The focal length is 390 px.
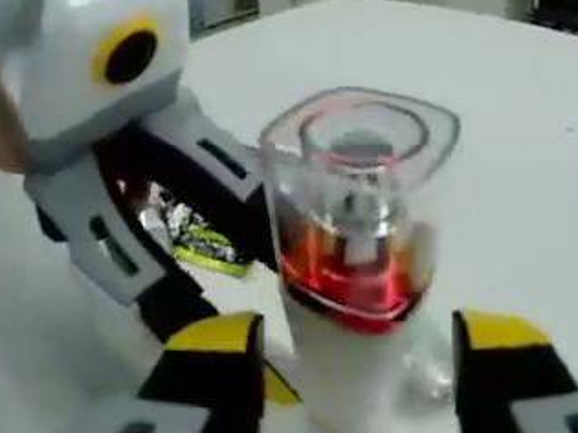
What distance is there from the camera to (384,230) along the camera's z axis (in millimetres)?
82

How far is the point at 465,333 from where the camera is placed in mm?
99

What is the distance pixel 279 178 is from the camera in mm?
82

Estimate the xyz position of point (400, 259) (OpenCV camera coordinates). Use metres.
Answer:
(0.026, 0.011, 0.088)

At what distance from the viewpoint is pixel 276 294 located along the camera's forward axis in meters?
0.249

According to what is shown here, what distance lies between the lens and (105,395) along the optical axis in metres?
0.197

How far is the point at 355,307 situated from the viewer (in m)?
0.091

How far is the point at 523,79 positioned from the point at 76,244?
22.85 inches

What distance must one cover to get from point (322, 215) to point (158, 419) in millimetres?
54

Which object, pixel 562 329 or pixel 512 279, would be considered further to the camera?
pixel 512 279

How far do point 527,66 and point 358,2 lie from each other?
556 millimetres

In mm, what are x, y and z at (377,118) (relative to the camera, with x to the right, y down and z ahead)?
(19, -21, 80)

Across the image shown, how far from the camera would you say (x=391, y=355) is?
10.6 centimetres

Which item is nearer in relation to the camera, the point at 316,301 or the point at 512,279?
the point at 316,301

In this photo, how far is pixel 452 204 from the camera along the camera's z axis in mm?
292

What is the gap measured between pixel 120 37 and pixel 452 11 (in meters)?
0.963

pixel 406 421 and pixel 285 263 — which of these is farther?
pixel 406 421

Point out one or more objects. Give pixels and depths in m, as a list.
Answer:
- bottle (355, 310): 0.091 m
